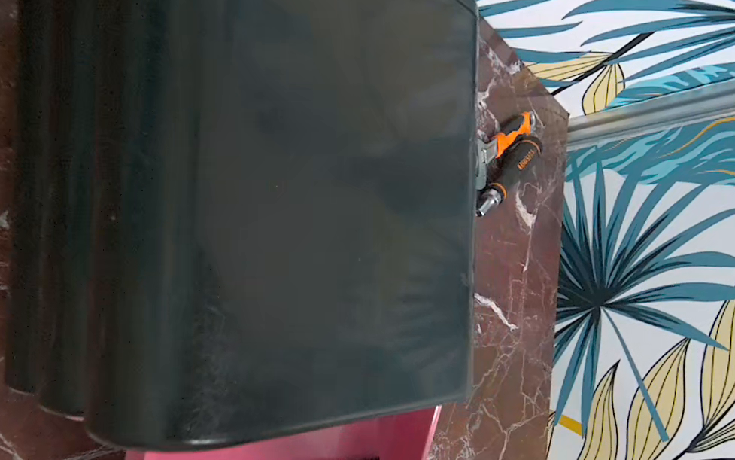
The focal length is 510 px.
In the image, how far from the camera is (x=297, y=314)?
0.175 m

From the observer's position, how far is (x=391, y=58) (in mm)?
225

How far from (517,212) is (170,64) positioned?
63.8 centimetres

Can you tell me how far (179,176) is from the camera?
0.497 ft

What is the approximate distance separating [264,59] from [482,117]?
1.763 feet

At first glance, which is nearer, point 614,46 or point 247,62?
point 247,62

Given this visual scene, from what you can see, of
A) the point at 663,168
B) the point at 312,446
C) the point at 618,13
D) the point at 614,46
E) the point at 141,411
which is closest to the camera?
the point at 141,411

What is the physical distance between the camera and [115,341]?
144 mm

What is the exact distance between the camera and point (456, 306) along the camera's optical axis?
0.250m

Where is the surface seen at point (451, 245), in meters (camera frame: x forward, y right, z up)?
(0.250, 0.039, -0.009)

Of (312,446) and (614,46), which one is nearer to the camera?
(312,446)

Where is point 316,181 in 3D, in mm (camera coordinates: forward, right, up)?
(187, -20, 16)

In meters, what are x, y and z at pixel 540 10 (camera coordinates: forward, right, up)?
(0.682, 0.206, 0.246)

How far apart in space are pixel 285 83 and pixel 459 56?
11.6 cm

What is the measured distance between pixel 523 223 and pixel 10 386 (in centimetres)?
65.7

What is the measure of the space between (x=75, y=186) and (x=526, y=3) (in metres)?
0.616

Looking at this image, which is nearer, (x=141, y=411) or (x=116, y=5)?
(x=141, y=411)

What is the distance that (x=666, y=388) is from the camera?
0.743 meters

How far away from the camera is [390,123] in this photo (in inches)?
8.75

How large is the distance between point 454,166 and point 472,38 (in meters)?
0.066

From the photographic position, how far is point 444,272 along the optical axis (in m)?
0.245

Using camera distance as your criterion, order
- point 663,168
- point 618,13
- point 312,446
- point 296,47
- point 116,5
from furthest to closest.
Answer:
1. point 663,168
2. point 618,13
3. point 312,446
4. point 296,47
5. point 116,5

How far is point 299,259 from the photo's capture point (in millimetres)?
178
